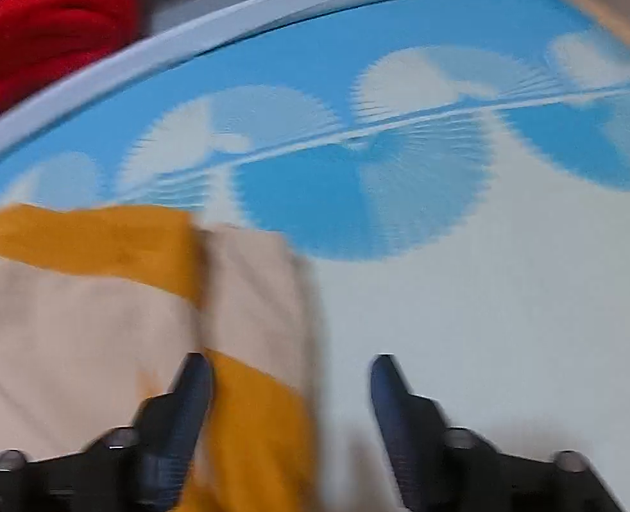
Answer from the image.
[request] The spot at pixel (186, 251) and the spot at pixel (391, 141): how much farther off is the second one? Give it in centimeters. A rough figure will do. Number only.
[reply] 13
[request] Roughly how far is the spot at pixel (473, 317) from the spot at pixel (610, 404) in the actual scene? Give it in centimeters. A rough figure will do. Number only.
[reply] 13
[request] Estimate the true distance between the spot at pixel (330, 459) and the spot at pixel (186, 251). Give it in centimeters. A rough figure will do. Number only.
[reply] 17
[request] Which is nearer in depth, the spot at pixel (575, 244) or the spot at pixel (610, 404)?
[reply] spot at pixel (610, 404)
[request] Which would the camera see as farther away: the spot at pixel (92, 82) or the spot at pixel (330, 459)?
[reply] spot at pixel (92, 82)
[request] How far back from the lens is the spot at pixel (473, 317)? Give it in centimeters. A rough figure will do. Number only.
[reply] 28
[request] Distance, the spot at pixel (391, 141) to the spot at pixel (92, 82)? Give it in centimeters. A rough figure will do. Number only.
[reply] 56
